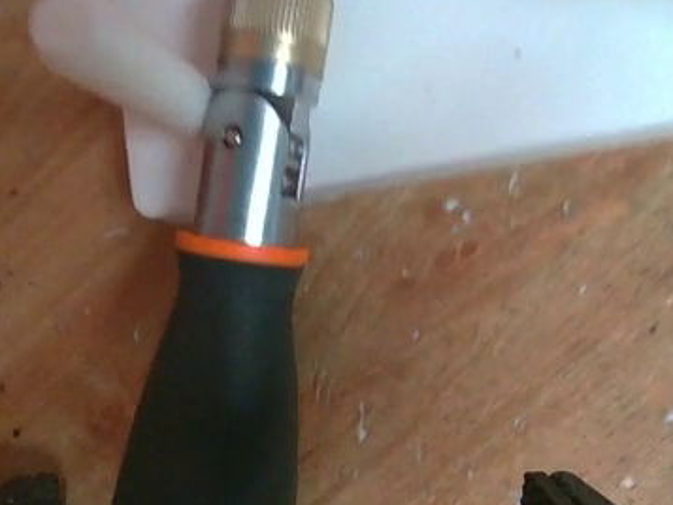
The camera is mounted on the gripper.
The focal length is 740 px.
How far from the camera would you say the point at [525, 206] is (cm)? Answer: That's 16.2 centimeters.
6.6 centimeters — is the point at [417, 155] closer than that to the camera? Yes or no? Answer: No
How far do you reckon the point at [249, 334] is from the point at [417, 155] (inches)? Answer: Just about 2.0 inches.
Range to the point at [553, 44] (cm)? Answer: Around 14.8 centimeters.
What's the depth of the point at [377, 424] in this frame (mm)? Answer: Around 165 millimeters.
